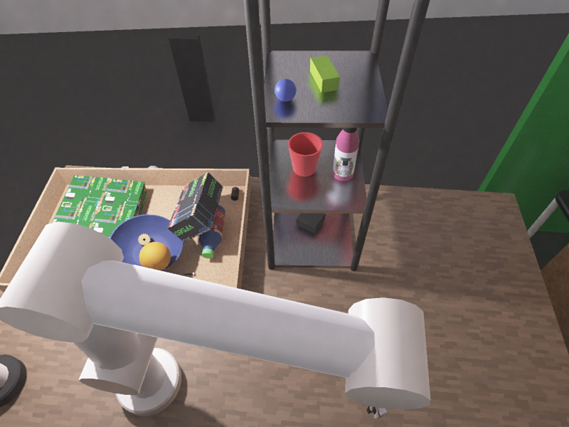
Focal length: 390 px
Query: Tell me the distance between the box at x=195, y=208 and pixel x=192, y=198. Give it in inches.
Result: ~2.6 in
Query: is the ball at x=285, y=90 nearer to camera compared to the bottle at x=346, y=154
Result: Yes
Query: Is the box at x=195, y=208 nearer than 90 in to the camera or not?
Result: Yes
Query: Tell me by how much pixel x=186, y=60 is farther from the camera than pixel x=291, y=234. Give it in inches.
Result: ~42.9 in
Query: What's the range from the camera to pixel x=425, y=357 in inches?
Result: ~19.9 in
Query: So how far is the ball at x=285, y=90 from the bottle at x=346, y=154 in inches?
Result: ~9.2 in
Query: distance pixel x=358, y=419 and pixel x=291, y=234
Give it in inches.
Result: ~19.5 in
